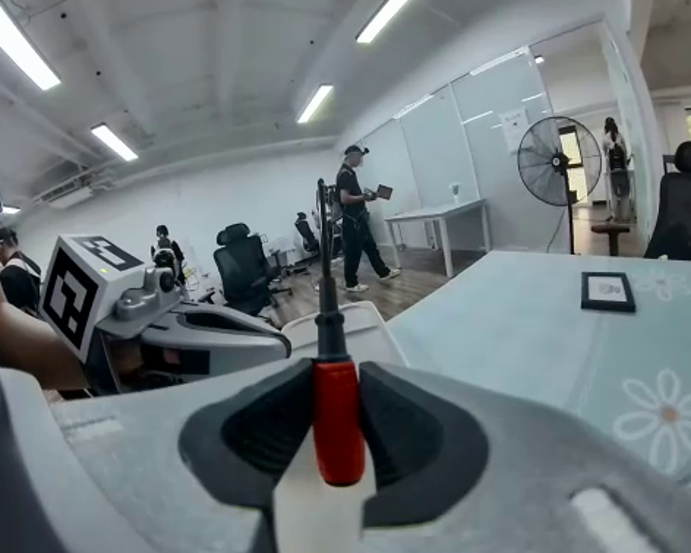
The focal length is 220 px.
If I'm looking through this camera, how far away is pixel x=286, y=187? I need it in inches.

188.9

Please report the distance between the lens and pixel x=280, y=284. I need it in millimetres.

4230

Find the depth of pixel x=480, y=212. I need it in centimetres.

289.5

